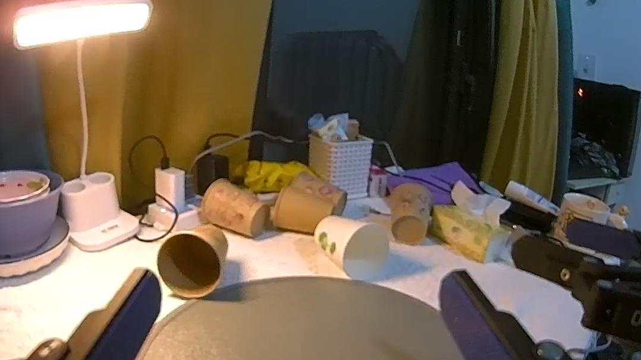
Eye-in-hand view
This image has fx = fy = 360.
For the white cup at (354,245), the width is 65 mm.
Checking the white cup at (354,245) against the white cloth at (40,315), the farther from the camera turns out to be the white cup.
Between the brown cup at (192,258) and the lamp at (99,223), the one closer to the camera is the brown cup.
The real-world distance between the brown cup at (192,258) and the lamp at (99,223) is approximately 184 mm.
